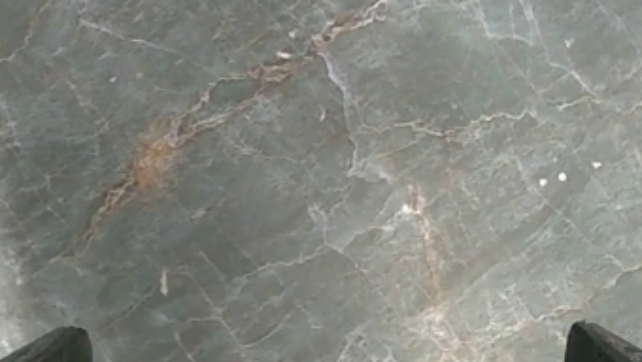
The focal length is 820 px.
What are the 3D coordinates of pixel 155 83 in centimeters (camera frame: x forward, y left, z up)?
(24.7, 4.9, 2.9)

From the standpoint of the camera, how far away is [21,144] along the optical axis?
0.239 meters

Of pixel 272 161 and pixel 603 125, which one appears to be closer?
pixel 272 161

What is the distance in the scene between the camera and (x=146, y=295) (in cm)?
24.7

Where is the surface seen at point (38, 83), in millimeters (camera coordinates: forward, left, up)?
(240, 82, 28)

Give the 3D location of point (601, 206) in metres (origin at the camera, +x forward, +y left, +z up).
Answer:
(0.280, -0.097, -0.009)

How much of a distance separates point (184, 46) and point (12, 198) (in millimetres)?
67

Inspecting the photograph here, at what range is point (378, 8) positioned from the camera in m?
0.262

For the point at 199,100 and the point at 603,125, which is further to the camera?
the point at 603,125

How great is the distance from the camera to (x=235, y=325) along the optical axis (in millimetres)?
253

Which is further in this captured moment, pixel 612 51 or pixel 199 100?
pixel 612 51

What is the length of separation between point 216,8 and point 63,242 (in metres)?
0.084

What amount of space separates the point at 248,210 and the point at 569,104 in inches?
4.51

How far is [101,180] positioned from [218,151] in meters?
0.036

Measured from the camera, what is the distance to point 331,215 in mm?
259

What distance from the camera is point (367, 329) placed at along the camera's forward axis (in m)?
0.262

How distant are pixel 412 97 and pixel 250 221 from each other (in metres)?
0.066

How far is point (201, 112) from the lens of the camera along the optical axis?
0.821 ft

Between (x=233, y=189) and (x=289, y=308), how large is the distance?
0.136ft

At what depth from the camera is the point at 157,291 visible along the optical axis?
0.248 metres

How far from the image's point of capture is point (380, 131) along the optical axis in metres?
0.263
